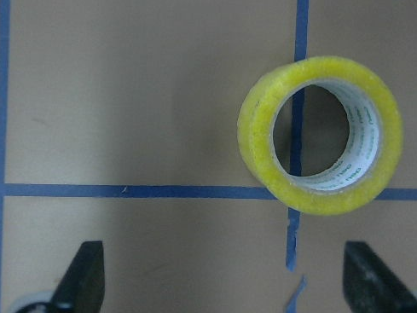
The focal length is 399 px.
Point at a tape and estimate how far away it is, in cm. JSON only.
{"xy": [257, 136], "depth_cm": 26.4}
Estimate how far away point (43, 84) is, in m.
0.297
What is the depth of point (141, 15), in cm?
29.5
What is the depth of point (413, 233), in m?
0.320
